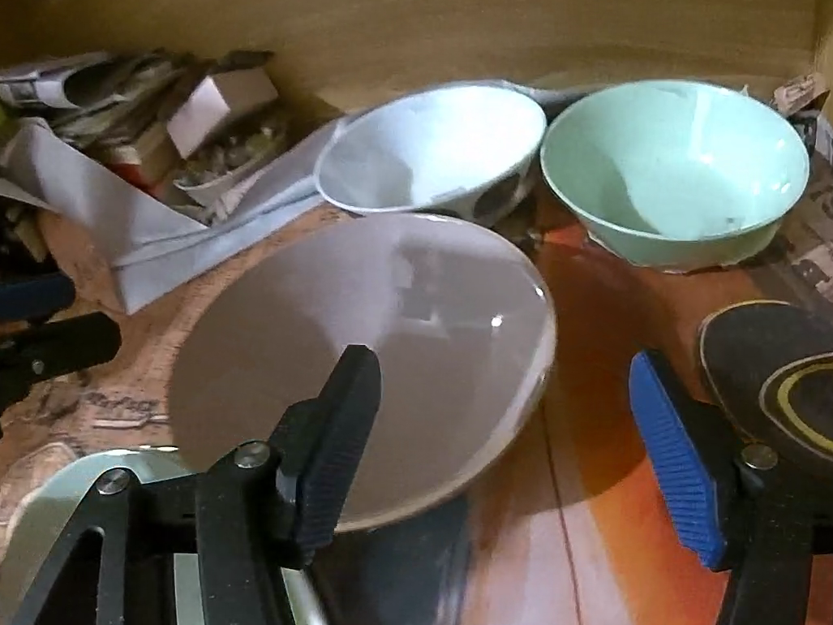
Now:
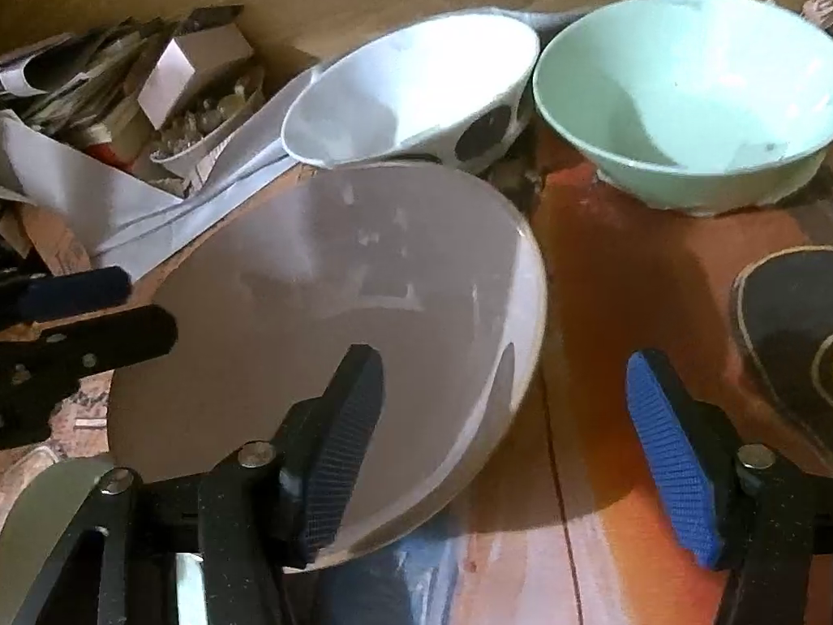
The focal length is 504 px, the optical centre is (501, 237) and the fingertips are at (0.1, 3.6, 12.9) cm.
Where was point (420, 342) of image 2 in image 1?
[442, 362]
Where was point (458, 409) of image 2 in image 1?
[477, 420]
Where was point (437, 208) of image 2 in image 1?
[462, 257]
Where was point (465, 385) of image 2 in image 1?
[482, 399]
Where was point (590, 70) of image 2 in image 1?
[588, 144]
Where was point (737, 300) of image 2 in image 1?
[700, 342]
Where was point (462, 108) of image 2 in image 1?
[482, 173]
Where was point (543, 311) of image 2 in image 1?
[552, 339]
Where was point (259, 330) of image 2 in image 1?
[296, 348]
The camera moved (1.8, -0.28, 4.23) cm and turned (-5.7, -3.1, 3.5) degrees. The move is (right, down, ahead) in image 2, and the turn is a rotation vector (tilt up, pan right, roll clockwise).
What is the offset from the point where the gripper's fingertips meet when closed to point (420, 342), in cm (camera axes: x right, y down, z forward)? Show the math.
Same point in image 1: (442, 362)
Lens distortion: small
Without the rotation = (442, 362) rotated by (5.7, 3.1, -3.5) degrees = (476, 312)
Parallax in x = 476 − 420 = 56 px
Pixels from centre = 476 − 501 = -25 px
Depth = (focal length × move right − pixels from centre × move ahead) ÷ parallax = (504 × 1.8 − (-25) × 4.23) ÷ 56 = (907.2 − (-105.75)) ÷ 56 = 1012.95 ÷ 56 = 18.1 cm
Right of the camera ≈ -3.0 cm
Down from the camera ≈ 3.9 cm
From the fingertips = (right, down, depth) − fingertips = (-3.0, 3.9, 18.1) − (0.1, 3.6, 12.9) = (-3.1, 0.3, 5.2) cm
Would the fingertips close on that exact spot? no
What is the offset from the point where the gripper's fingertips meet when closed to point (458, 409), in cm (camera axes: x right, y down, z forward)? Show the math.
Same point in image 1: (477, 420)
Lens distortion: small
Without the rotation = (477, 420) rotated by (5.7, 3.1, -3.5) degrees = (514, 365)
Parallax in x = 514 − 458 = 56 px
Pixels from centre = 514 − 501 = 13 px
Depth = (focal length × move right − pixels from centre × move ahead) ÷ parallax = (504 × 1.8 − 13 × 4.23) ÷ 56 = (907.2 − 54.99) ÷ 56 = 852.21 ÷ 56 = 15.2 cm
Right of the camera ≈ -1.4 cm
Down from the camera ≈ 5.4 cm
From the fingertips = (right, down, depth) − fingertips = (-1.4, 5.4, 15.2) − (0.1, 3.6, 12.9) = (-1.5, 1.8, 2.3) cm
Would the fingertips close on that exact spot? no
